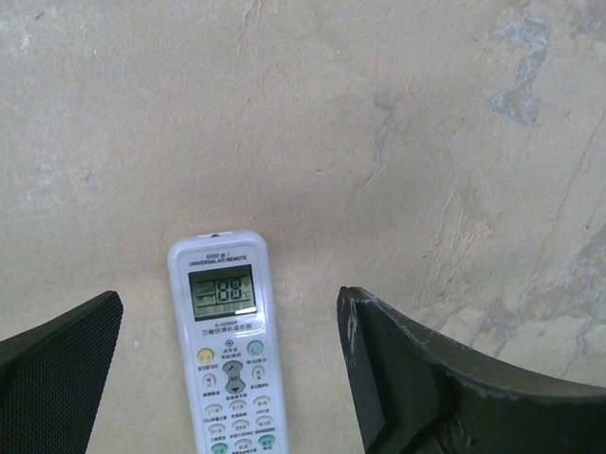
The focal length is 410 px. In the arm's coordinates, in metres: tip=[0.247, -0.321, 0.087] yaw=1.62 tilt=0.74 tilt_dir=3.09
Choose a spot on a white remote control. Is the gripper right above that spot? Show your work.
White remote control: pixel (218, 261)
Where the gripper would land: (228, 266)
Gap right in the picture ≈ -0.005 m
Gap up in the picture ≈ 0.002 m
Picture right, in the arm's axes = (cos(yaw), sin(yaw)) = (cos(1.62), sin(1.62)) = (-0.049, 0.999)
Picture up, in the arm's axes = (-sin(yaw), cos(yaw)) = (-0.999, -0.049)
Move = gap right × picture right + gap up × picture up = -0.005 × (-0.049, 0.999) + 0.002 × (-0.999, -0.049) = (-0.002, -0.005) m
Target = tip + move = (0.247, -0.321) + (-0.002, -0.005) = (0.245, -0.326) m
Length of the move = √((-0.002)² + (-0.005)²) = 0.005 m
Lined up (within 0.02 m)? 0.005 < 0.02, so yes
